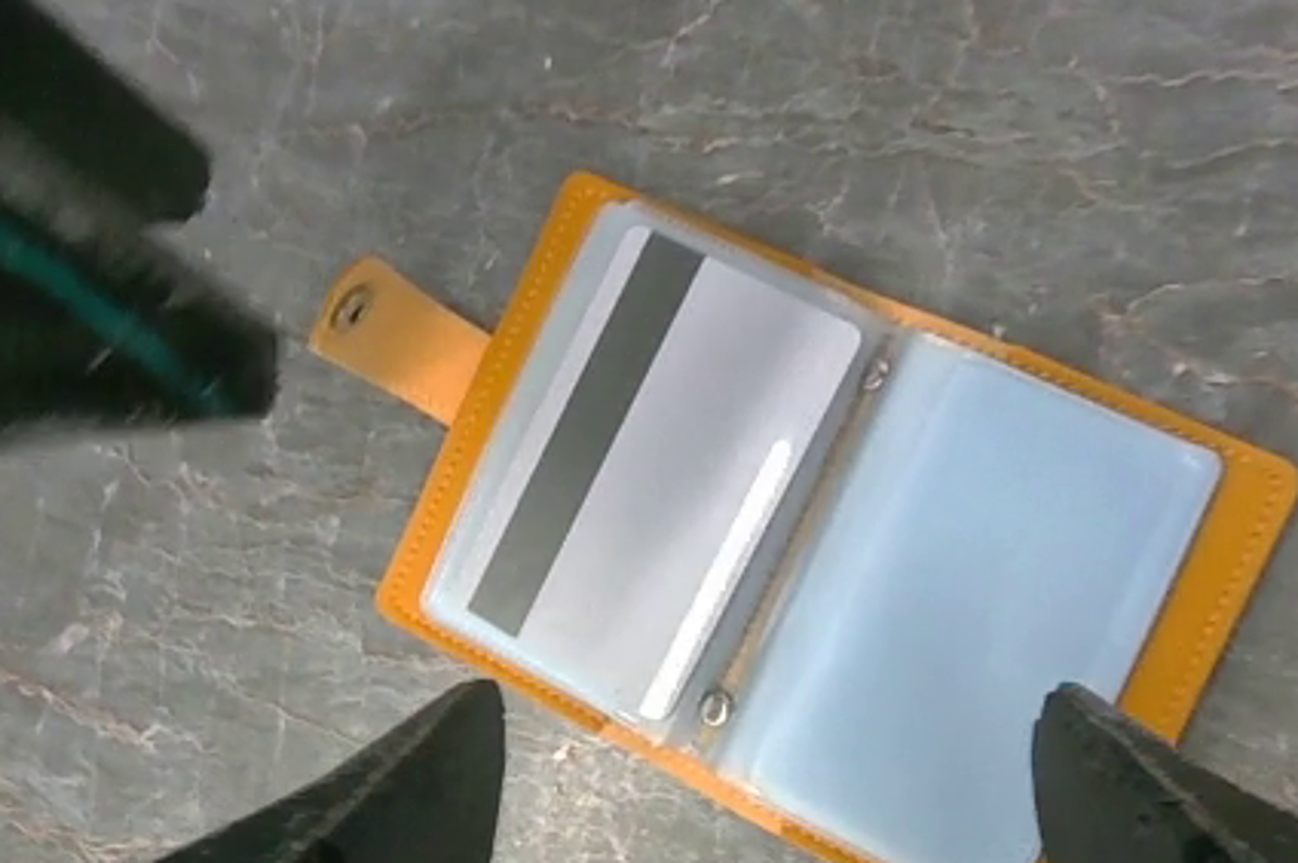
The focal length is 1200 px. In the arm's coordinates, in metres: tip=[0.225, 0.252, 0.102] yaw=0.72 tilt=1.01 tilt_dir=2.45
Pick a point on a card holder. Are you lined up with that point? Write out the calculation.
Card holder: at (797, 534)
Where the gripper would land if it went straight down: (866, 705)
Offset right in the picture ~ -0.013 m
Offset up in the picture ~ 0.032 m
Picture right, in the arm's axes = (cos(yaw), sin(yaw)) = (cos(0.72), sin(0.72)) = (0.752, 0.659)
Picture up, in the arm's axes = (-sin(yaw), cos(yaw)) = (-0.659, 0.752)
Move = offset right * picture right + offset up * picture up = -0.013 * (0.752, 0.659) + 0.032 * (-0.659, 0.752) = (-0.031, 0.015) m
Goal = tip + move = (0.225, 0.252) + (-0.031, 0.015) = (0.194, 0.267) m
Length of the move = sqrt((-0.031)**2 + 0.015**2) = 0.034 m
Lined up (within 0.02 m)? 0.034 >= 0.02, so no
